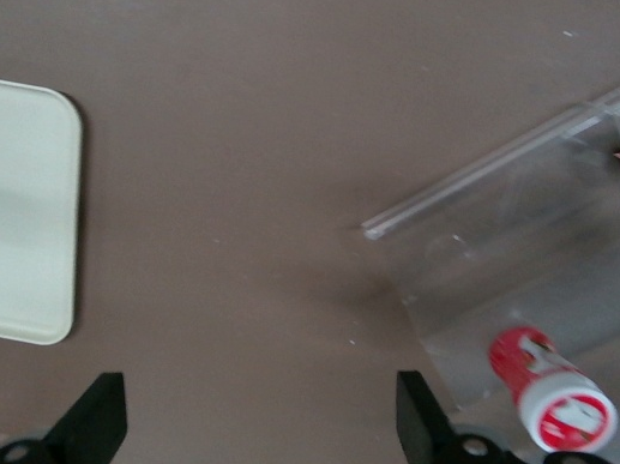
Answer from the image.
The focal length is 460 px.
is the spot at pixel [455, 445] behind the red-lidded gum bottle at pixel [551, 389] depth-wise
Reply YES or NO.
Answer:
NO
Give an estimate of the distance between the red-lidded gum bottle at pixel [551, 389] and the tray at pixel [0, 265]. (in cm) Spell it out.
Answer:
fifty-one centimetres
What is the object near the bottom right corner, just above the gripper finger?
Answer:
It is a small red and white cylindrical container, like a little bottle, with a round label on its white end.
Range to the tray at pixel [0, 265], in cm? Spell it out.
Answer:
forty-six centimetres
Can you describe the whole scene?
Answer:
A plain brownish surface has a pale, round-cornered flat object at the left edge and a clear plastic holder on the right. A small red and white container lies at the lower right by the clear plastic, and two black gripper fingers reach in from the bottom edge.
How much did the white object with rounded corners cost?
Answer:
The photo doesn't show its price, so I can't tell.
